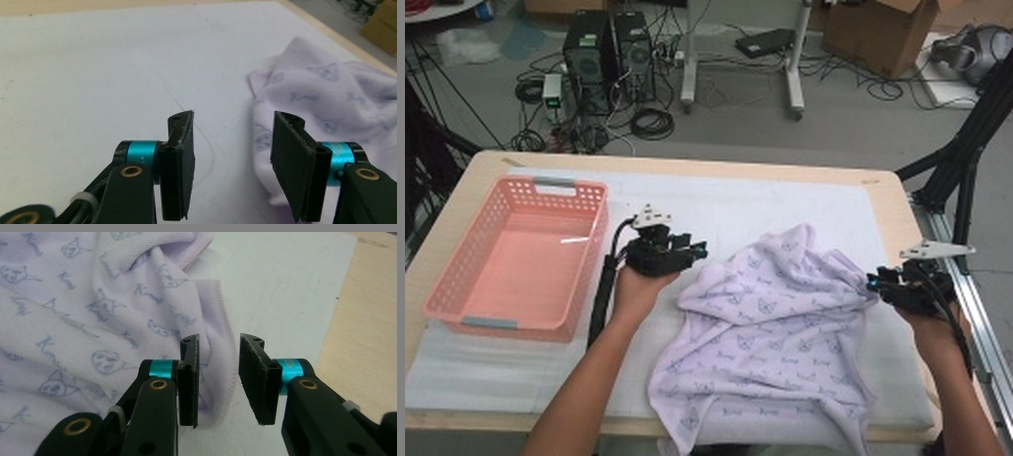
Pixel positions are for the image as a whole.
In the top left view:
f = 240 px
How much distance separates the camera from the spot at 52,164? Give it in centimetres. Close to 15.0 cm.
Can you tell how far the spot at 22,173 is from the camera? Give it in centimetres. Looks like 14.3 cm.
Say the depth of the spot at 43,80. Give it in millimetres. Somewhere near 193 mm.
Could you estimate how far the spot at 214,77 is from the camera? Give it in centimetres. I'd say 24.9 cm.
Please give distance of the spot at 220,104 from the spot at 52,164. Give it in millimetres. It comes to 136 mm.
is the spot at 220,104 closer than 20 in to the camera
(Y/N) Y
